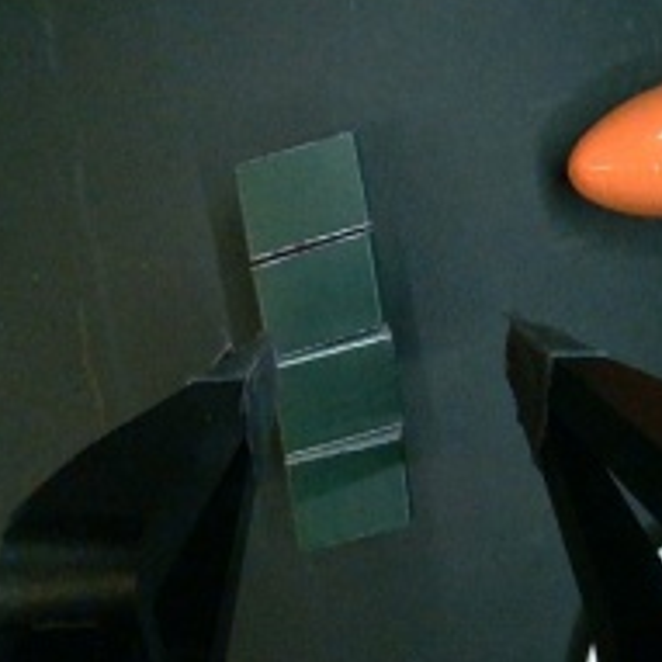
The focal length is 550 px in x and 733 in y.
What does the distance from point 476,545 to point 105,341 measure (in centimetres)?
14.4

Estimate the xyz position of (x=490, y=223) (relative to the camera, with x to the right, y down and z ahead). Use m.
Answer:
(0.058, -0.030, 0.195)

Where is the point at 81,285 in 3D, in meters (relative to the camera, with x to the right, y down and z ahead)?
(-0.086, -0.012, 0.194)

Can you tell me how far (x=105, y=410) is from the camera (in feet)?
0.644

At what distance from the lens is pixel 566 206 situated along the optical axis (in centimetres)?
19.5

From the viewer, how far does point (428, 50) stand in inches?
7.53

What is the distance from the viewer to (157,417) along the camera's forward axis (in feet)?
0.337

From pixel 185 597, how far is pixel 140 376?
0.098 m

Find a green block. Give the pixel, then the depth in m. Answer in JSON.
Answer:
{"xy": [324, 344], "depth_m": 0.160}

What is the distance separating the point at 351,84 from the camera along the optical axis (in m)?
0.191

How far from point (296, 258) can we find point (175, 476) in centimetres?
8.0

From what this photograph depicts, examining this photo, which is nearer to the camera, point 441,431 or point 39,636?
point 39,636

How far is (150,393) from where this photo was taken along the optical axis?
196mm

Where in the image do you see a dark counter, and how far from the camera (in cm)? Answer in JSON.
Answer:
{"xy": [60, 53], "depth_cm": 19.0}

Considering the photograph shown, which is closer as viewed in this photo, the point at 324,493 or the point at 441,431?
the point at 324,493

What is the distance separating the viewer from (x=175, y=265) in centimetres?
19.4

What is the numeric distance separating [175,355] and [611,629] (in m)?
0.147

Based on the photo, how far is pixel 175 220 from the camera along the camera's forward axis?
193mm

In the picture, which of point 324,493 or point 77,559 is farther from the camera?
point 324,493
